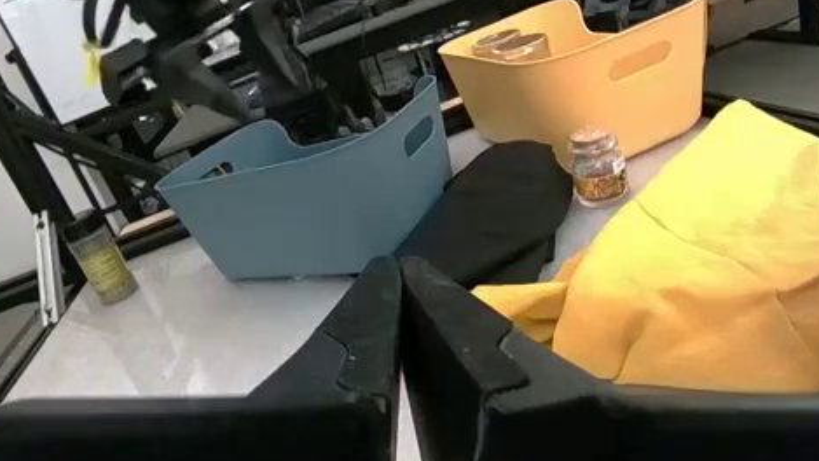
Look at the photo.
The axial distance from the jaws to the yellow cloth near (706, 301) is 132 mm.
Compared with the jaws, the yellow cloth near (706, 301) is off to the right.
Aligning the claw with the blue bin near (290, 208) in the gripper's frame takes 61 mm left and 132 mm down.
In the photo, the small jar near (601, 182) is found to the right of the gripper.
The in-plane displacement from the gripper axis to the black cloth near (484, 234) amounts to 89 mm right and 130 mm down.
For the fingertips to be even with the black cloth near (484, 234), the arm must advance 287 mm.
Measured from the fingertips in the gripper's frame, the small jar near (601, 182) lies 191 mm right, 105 mm down and 331 mm forward.
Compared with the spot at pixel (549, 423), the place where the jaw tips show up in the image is higher.
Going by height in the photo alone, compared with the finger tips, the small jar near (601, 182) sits higher.
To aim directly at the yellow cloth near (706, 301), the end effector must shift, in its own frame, down.
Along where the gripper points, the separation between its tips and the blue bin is 341 mm.
